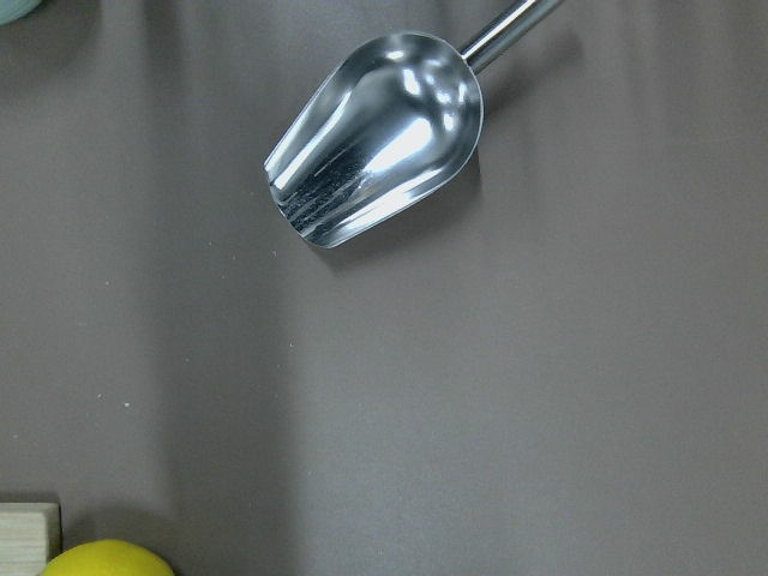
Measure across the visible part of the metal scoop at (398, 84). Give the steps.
Physical size ~ 9.4 cm
Edges: (361, 45), (469, 158)
Apparent size = sqrt((469 - 361)**2 + (158 - 45)**2) = 156 px
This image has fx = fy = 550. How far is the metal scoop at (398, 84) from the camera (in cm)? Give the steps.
Depth = focal length * physical size / apparent size = 550 * 9.4 / 156 = 33.1 cm
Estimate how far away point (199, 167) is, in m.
0.373
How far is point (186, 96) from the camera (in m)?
0.372
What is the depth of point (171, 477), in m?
0.375
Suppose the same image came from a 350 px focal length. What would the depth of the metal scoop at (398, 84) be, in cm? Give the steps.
Depth = focal length * physical size / apparent size = 350 * 9.4 / 156 = 21.1 cm
